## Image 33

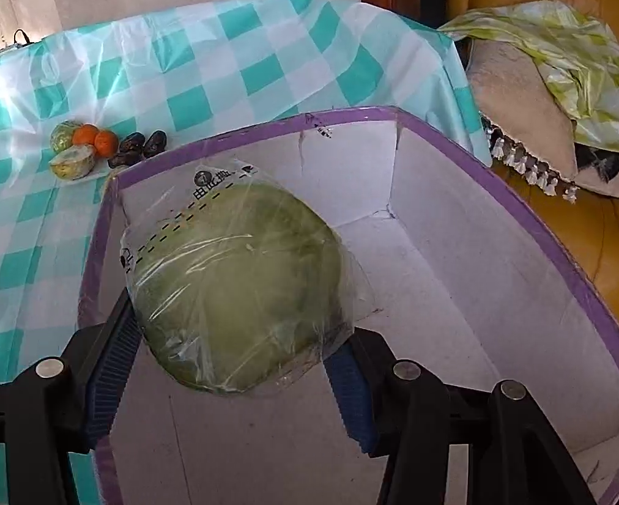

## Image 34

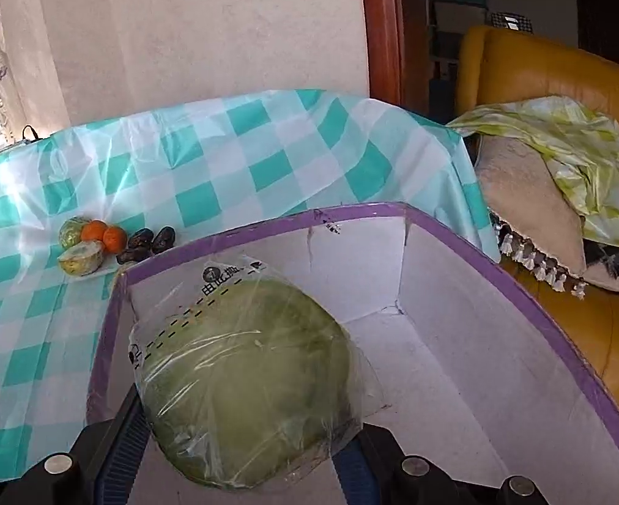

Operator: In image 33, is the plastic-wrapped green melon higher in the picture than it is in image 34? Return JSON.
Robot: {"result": "yes"}
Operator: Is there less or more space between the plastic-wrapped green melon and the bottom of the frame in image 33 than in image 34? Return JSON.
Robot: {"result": "more"}
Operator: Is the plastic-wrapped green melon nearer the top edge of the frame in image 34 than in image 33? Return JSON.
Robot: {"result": "no"}
